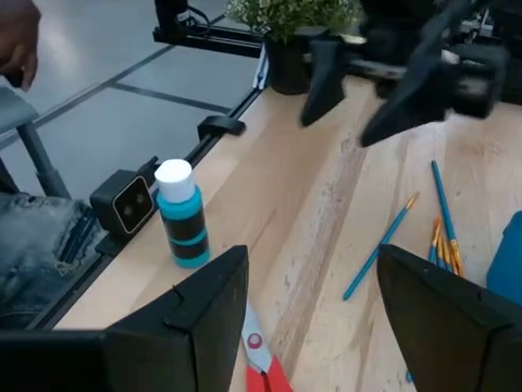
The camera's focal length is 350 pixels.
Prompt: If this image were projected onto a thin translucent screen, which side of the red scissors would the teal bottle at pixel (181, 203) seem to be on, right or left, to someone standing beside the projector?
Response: left

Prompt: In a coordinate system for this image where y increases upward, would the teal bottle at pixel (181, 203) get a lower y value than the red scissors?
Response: no

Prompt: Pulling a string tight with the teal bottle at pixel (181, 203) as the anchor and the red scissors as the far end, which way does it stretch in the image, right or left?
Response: right

